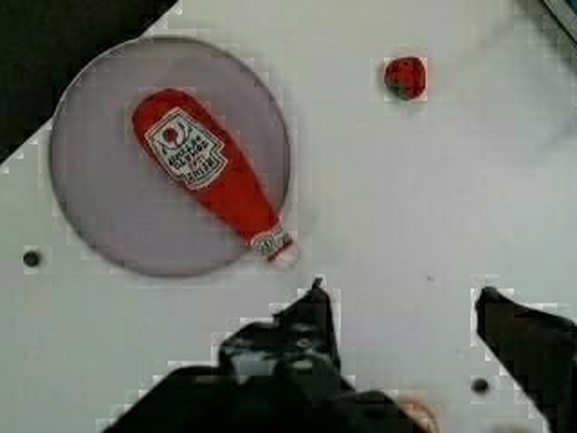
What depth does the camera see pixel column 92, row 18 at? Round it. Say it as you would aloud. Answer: One hundred twenty-eight centimetres
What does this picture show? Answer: It shows a robot gripper above a white surface with a red ketchup bottle lying on a round plate and a small strawberry nearby.
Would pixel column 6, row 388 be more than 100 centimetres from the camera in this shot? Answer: No
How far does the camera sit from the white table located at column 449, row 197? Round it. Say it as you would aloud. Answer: Fifty-eight centimetres
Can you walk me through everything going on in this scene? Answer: A red toy-like ketchup bottle with a Heinz label lies across a round, greyish-purple plate on a white surface. A small strawberry sits by itself off to the right, and there are a couple of small dark round spots on the surface. Black gripper fingers reach in from the bottom and right edges.
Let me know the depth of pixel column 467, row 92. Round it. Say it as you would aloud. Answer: Fifty-seven centimetres
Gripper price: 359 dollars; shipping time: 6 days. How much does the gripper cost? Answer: The gripper costs 359 dollars.
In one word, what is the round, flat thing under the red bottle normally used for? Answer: Serving
